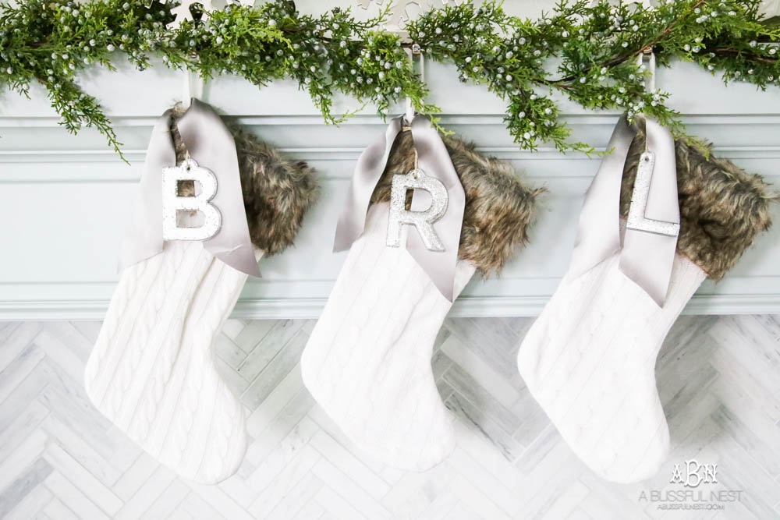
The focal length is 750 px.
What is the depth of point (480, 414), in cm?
129.7
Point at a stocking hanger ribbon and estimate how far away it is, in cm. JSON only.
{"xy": [643, 213], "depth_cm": 101.0}
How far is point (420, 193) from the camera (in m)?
1.01
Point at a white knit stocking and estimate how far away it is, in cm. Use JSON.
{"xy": [383, 353], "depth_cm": 105.7}
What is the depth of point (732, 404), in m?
1.30
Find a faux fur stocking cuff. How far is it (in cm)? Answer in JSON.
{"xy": [483, 200], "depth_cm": 100.0}
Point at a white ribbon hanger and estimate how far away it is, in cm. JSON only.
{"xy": [415, 68], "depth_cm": 97.6}
